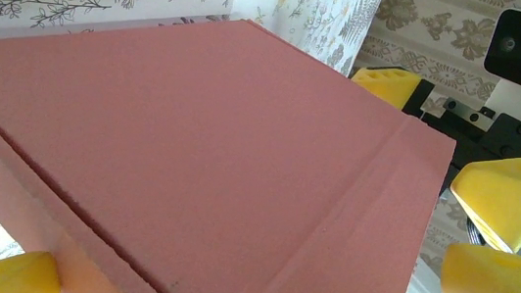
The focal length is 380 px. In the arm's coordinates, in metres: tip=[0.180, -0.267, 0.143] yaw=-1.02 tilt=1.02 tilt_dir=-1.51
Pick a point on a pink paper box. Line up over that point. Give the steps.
Pink paper box: pixel (220, 193)
Spot straight below the gripper: (247, 265)
Offset right in the picture ≈ 0.014 m (measured in the arm's xy plane; from this camera angle, the point appears left of the landing spot)
Offset up in the picture ≈ -0.005 m (measured in the arm's xy plane; from this camera angle, the point appears above the landing spot)
Picture right, in the arm's axes = (cos(yaw), sin(yaw)) = (cos(-1.02), sin(-1.02)) = (0.523, -0.852)
Picture up, in the arm's axes = (-sin(yaw), cos(yaw)) = (0.852, 0.523)
Move = offset right · picture right + offset up · picture up = 0.014 · (0.523, -0.852) + (-0.005) · (0.852, 0.523) = (0.003, -0.015) m
Target = tip + move = (0.180, -0.267) + (0.003, -0.015) = (0.183, -0.282) m
Length of the move = √(0.003² + (-0.015)²) = 0.015 m
Lined up before the move (within 0.02 m)? 0.015 < 0.02, so yes
